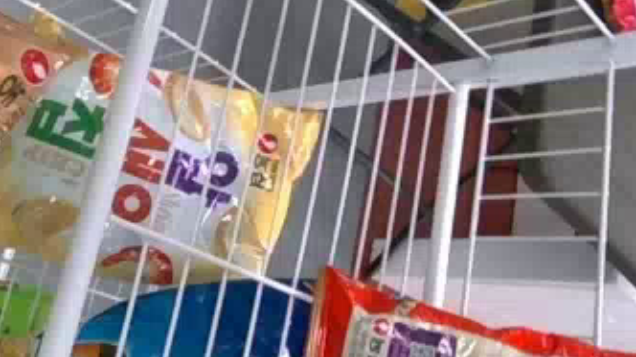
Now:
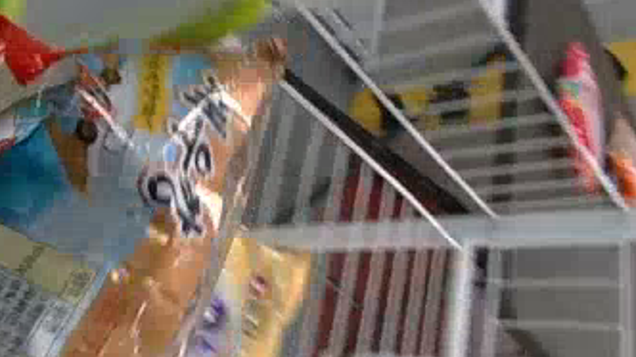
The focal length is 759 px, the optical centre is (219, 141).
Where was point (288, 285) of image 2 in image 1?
[296, 139]
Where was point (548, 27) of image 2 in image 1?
out of view
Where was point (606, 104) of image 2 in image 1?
out of view
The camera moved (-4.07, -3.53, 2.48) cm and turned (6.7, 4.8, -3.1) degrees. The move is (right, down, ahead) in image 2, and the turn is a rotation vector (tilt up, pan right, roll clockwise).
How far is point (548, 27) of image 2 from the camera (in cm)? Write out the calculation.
Same point in image 1: out of view, so can't triangulate
Depth by eye ≈ 128.1 cm
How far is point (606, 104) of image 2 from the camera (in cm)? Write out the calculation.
Same point in image 1: out of view, so can't triangulate
Depth by eye ≈ 142.8 cm
